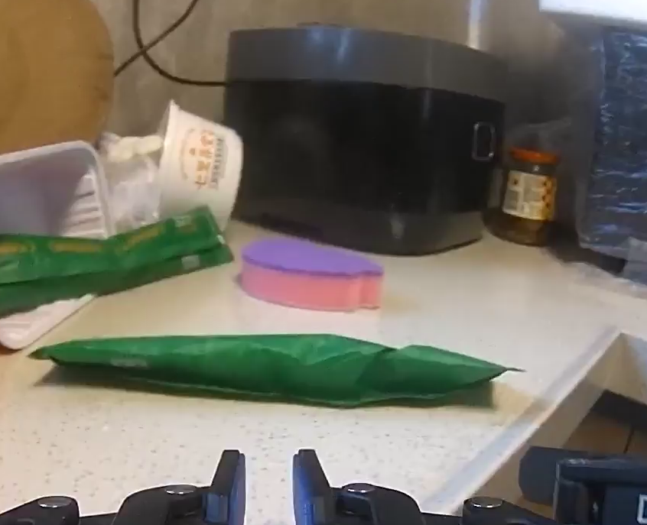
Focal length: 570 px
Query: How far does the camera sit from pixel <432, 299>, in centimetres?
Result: Around 45.4 cm.
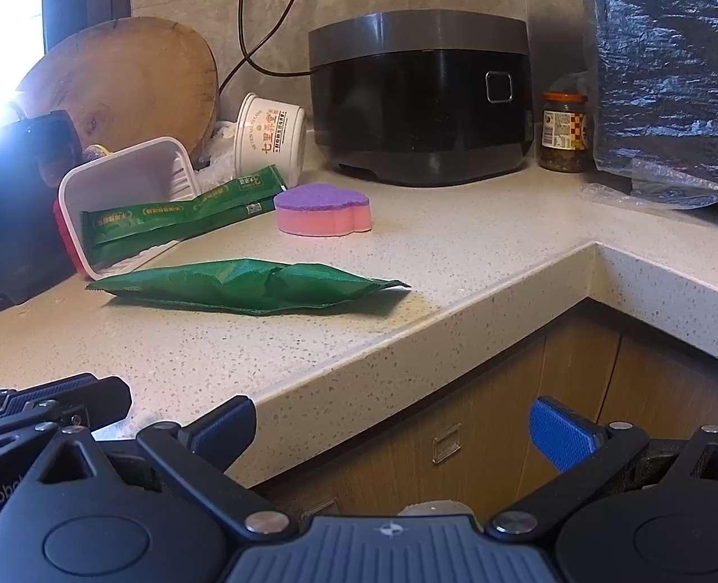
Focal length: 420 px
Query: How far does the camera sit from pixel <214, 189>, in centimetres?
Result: Around 44.7 cm.
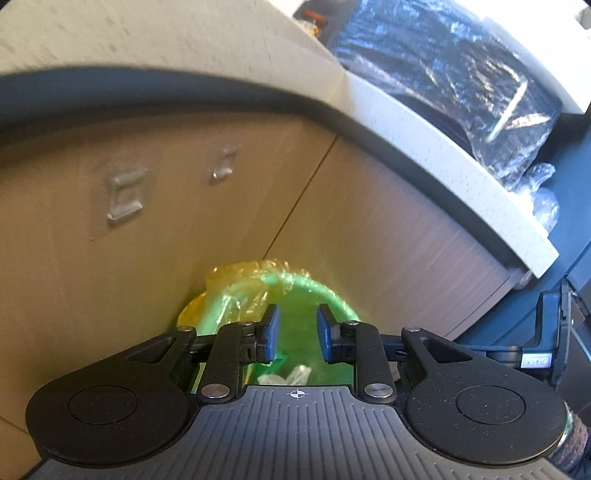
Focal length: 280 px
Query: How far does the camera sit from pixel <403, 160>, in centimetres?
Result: Around 31.9 cm.
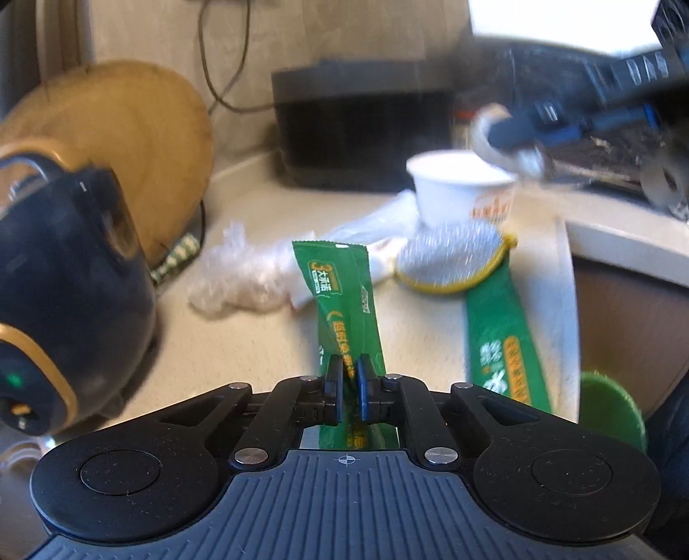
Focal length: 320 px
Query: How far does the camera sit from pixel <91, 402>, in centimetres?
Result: Around 18.5 cm.
